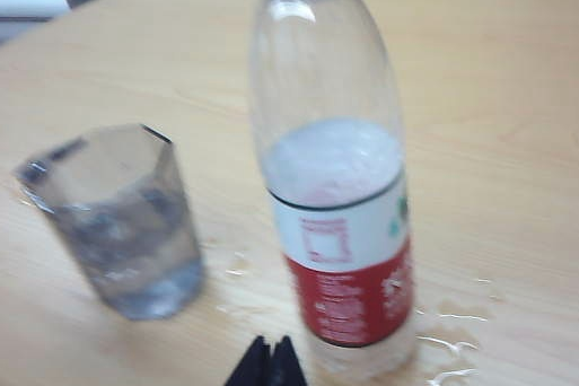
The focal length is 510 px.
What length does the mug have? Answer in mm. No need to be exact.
about 127 millimeters

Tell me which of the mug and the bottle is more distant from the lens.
the mug

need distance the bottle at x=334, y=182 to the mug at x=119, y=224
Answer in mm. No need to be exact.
about 144 millimeters

